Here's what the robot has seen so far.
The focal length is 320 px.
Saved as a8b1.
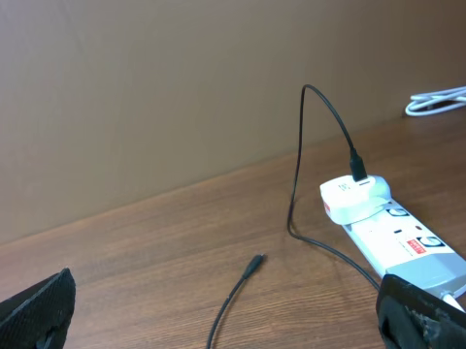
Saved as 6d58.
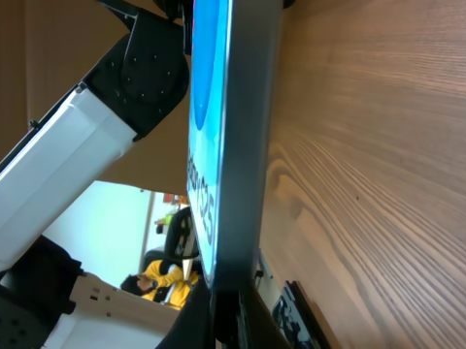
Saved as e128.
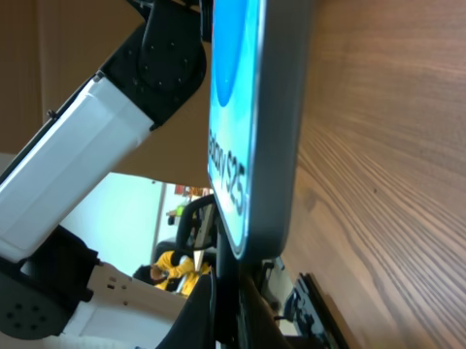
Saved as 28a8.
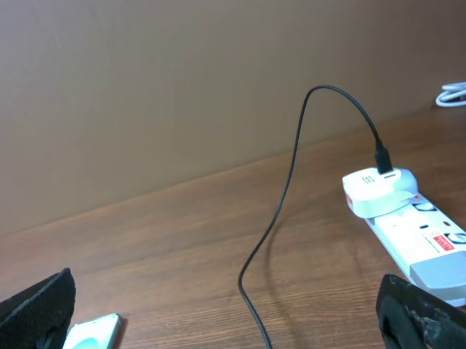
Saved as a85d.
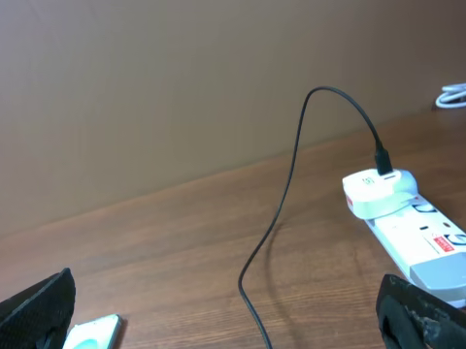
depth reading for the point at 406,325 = 81 millimetres
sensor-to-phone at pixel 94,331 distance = 353 millimetres
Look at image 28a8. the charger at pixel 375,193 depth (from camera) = 326 millimetres
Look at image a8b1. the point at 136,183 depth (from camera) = 641 millimetres
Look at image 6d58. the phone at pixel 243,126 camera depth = 47 millimetres
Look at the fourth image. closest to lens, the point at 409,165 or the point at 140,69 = The point at 409,165
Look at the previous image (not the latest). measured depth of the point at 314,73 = 551 millimetres
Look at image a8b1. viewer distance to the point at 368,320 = 271 millimetres
